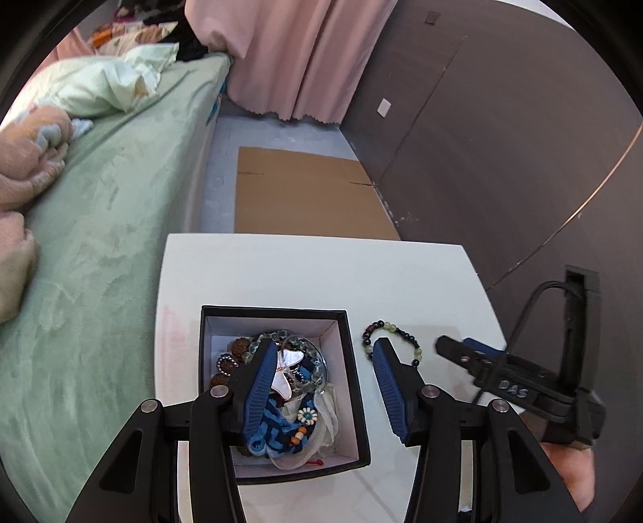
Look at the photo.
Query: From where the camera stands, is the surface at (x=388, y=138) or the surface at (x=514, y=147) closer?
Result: surface at (x=514, y=147)
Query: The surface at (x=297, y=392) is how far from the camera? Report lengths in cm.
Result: 15.9
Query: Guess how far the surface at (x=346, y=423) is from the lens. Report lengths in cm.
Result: 15.4
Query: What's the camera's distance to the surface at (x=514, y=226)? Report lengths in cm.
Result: 53.2
